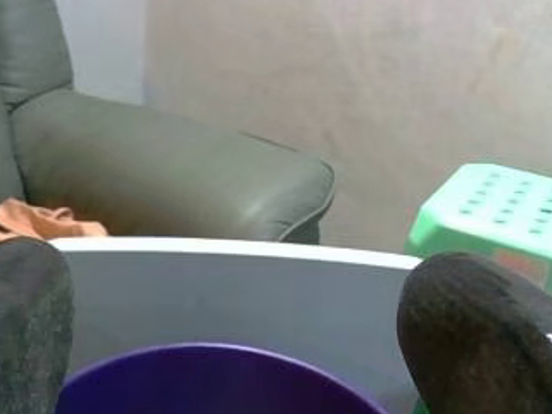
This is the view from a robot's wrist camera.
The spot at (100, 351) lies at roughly 24.4 inches from the camera.
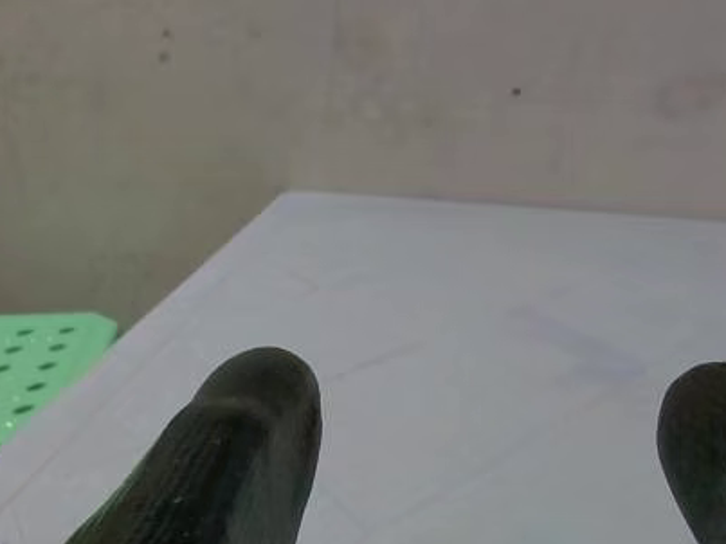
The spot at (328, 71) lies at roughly 32.6 inches from the camera.
